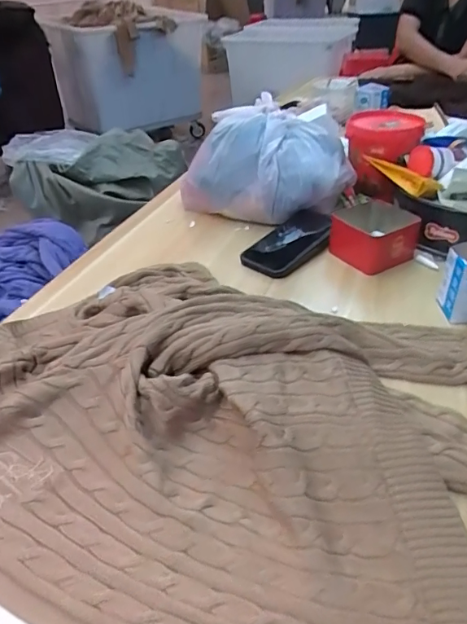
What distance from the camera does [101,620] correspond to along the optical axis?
313 millimetres

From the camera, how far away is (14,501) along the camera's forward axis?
389 mm

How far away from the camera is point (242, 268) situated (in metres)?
0.703

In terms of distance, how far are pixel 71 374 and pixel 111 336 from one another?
5.5 centimetres

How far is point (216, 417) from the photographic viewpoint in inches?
17.59

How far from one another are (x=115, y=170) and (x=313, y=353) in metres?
1.525

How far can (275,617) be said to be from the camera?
31.5cm

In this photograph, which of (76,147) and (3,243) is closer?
(3,243)

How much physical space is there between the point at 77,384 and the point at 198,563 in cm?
20.1

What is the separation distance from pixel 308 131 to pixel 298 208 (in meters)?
0.139

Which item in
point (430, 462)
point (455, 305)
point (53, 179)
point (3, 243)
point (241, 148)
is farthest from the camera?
point (53, 179)

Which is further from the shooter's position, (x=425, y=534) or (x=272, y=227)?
(x=272, y=227)

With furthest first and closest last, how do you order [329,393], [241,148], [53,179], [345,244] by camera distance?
1. [53,179]
2. [241,148]
3. [345,244]
4. [329,393]

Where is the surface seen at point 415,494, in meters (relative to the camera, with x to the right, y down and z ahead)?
(0.143, 0.143, 0.375)

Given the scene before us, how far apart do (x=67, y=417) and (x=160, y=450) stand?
0.094m

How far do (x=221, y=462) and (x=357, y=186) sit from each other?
1.958 feet

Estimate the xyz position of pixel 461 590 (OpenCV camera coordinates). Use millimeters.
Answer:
(156, 190, 326)

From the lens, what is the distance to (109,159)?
182.5 centimetres

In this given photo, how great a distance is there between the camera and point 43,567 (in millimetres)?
344

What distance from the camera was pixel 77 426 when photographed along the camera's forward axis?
0.439 meters

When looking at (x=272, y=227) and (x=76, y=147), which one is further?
(x=76, y=147)

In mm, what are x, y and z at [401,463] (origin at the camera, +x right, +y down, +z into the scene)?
(139, 125, 392)

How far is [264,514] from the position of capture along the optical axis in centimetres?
38.1
